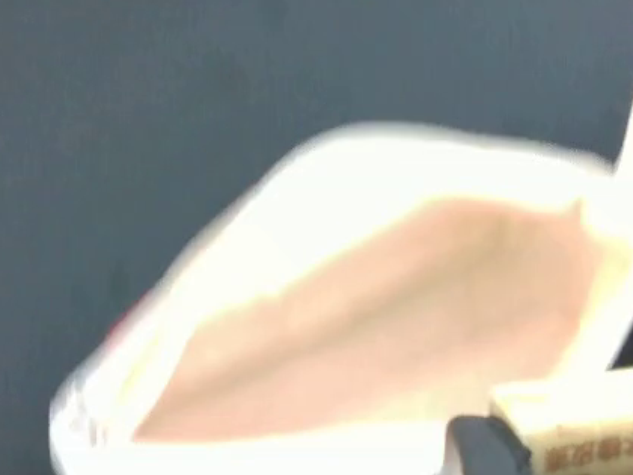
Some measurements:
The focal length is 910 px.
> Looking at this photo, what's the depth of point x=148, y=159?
Estimated at 38.0 centimetres.
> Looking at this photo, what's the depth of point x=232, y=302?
Estimated at 36.0 centimetres.
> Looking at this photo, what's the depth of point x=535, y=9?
Estimated at 43.3 centimetres.
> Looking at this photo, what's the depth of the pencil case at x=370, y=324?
Estimated at 36.4 centimetres.
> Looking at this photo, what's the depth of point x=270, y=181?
Estimated at 38.5 centimetres.
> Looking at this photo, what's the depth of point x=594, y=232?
Estimated at 39.6 centimetres.
